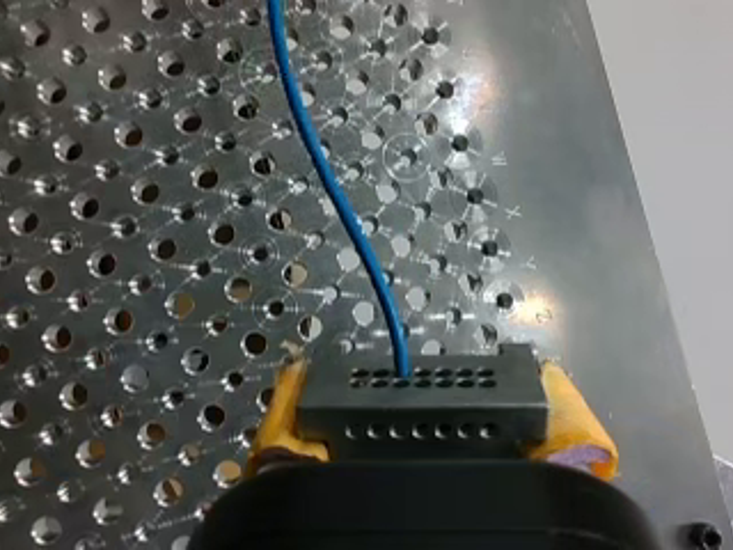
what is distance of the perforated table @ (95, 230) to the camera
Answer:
Estimated at 0.239 metres.
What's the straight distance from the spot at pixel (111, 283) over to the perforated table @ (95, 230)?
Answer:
They're about 0.018 metres apart.
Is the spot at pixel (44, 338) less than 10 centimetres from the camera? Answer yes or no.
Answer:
No
